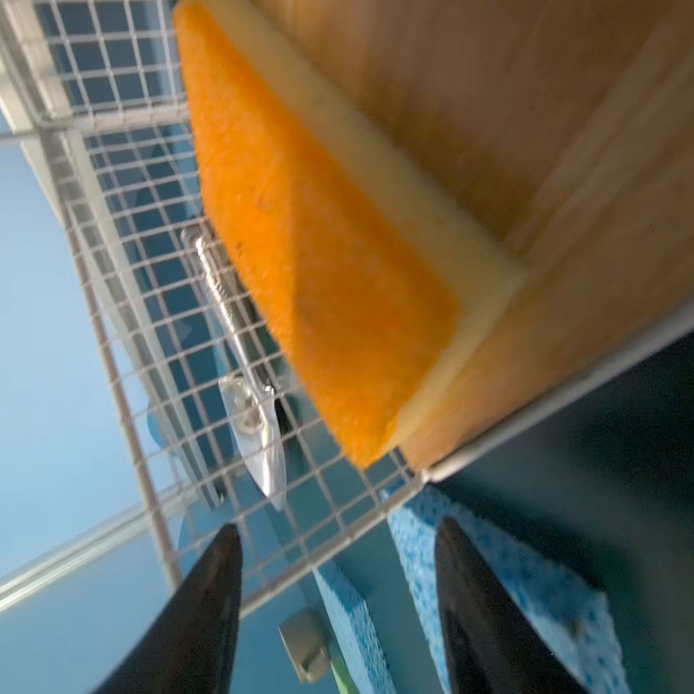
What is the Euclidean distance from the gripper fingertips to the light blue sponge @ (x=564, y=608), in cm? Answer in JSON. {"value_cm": 5.5}
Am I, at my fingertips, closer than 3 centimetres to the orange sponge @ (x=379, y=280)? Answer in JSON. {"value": false}
